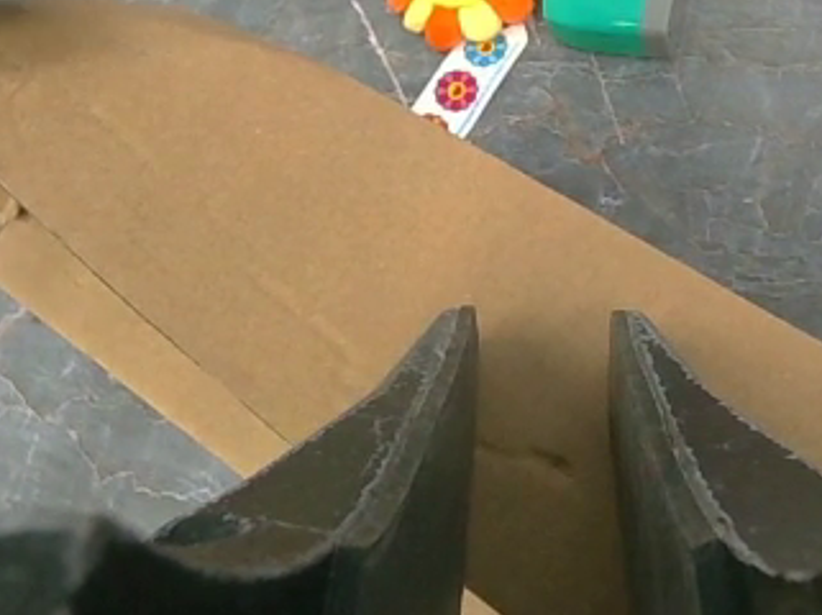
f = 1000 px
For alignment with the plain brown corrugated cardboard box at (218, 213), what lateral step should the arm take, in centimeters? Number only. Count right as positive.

-5

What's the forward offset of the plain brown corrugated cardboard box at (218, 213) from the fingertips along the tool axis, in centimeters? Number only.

2

